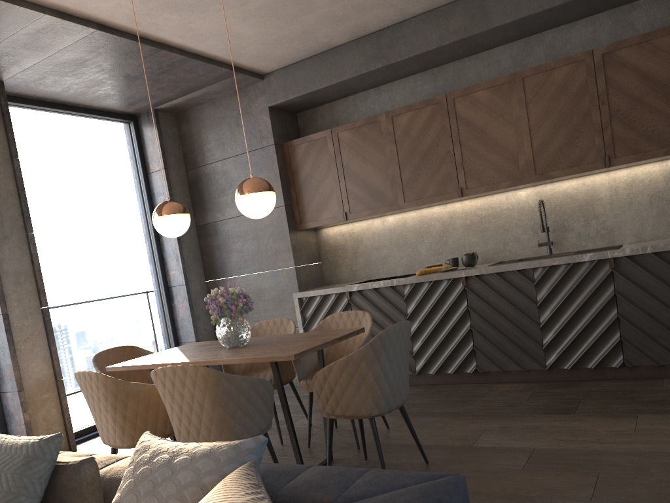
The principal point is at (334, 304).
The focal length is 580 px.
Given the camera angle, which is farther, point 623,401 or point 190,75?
point 190,75

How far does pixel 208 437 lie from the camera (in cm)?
276

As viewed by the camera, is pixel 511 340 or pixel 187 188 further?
pixel 187 188

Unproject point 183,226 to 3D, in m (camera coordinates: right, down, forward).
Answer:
(-0.97, -0.50, 3.69)

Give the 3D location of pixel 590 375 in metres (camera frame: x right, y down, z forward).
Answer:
(1.93, 0.54, 4.36)

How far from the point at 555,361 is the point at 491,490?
6.54 ft

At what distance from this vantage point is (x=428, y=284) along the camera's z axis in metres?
4.89

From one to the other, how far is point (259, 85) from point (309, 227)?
56.7 inches

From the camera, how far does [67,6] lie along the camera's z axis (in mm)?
3668

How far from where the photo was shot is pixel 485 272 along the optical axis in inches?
181

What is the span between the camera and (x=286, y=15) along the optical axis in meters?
4.31

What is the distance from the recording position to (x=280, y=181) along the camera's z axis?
221 inches

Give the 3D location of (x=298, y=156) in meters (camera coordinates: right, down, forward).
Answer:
(-0.36, -1.44, 5.63)

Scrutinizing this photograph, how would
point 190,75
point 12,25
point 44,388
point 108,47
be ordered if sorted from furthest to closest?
point 190,75, point 44,388, point 108,47, point 12,25

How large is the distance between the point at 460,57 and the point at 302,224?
2.07m

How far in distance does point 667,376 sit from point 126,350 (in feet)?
12.8

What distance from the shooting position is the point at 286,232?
18.5 feet

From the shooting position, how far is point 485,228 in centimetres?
516

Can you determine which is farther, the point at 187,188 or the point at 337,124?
the point at 187,188

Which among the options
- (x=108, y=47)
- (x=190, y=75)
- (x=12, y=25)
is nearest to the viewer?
(x=12, y=25)

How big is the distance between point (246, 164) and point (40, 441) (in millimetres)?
4273

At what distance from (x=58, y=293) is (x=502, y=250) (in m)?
3.93

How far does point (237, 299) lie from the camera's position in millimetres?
3515
